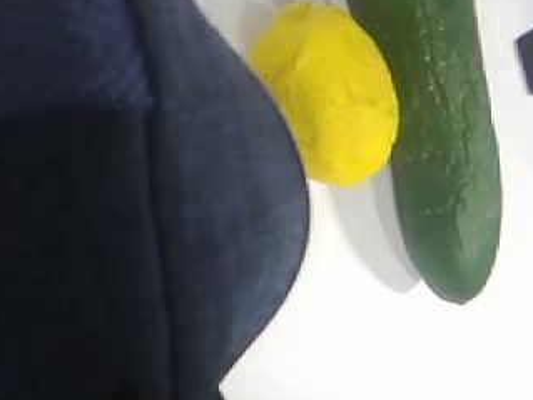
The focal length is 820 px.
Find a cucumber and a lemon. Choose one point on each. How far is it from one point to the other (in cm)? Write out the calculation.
Cucumber: pixel (428, 76), depth: about 28.7 cm
Lemon: pixel (326, 92), depth: about 27.3 cm
Gap in the image plane: about 3.9 cm
Depth gap = 28.7 - 27.3 = 1.4 cm
Distance = sqrt(gap in the image plane^2 + depth gap^2) = sqrt(3.9^2 + 1.4^2) = 4.1 cm
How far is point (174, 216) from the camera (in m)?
0.101
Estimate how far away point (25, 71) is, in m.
0.103
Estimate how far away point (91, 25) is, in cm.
10.2
